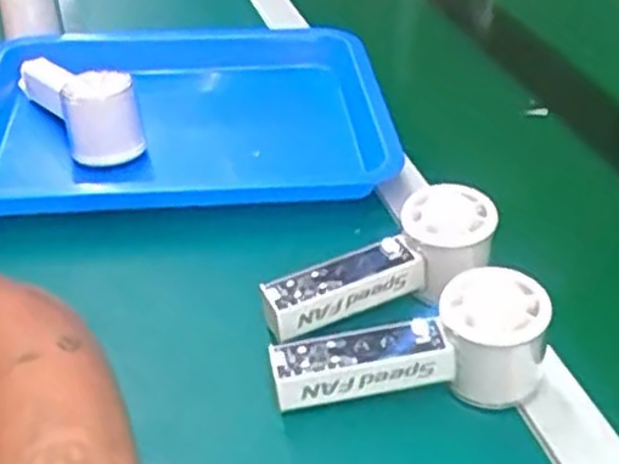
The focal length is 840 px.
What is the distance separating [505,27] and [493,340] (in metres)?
0.699

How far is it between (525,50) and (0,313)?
2.368ft

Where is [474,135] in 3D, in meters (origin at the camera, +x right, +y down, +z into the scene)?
(0.189, -0.110, 0.957)

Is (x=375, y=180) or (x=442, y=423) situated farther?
(x=375, y=180)

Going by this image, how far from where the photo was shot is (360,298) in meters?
0.507

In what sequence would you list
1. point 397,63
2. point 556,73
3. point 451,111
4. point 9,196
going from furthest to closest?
point 397,63 → point 451,111 → point 556,73 → point 9,196

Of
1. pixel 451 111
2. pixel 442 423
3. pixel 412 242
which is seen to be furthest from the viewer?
pixel 451 111

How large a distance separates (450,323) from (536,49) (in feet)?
1.900

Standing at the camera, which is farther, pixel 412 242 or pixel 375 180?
pixel 375 180

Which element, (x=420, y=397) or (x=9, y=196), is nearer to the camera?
(x=420, y=397)

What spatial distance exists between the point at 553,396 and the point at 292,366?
151mm

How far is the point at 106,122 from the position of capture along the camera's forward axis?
655mm

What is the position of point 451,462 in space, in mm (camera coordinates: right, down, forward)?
(74, 120, 438)

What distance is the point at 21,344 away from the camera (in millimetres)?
360

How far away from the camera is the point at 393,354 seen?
0.446 meters

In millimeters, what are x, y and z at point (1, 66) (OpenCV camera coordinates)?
(-281, -152, 764)

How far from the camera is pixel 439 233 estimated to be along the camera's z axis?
499 mm

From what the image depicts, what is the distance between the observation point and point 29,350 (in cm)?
35.7

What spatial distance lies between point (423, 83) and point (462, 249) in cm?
64.1

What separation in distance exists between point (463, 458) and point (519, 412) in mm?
47

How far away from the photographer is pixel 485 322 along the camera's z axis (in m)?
0.433

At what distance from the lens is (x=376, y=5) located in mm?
1366

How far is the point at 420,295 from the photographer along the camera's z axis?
530mm
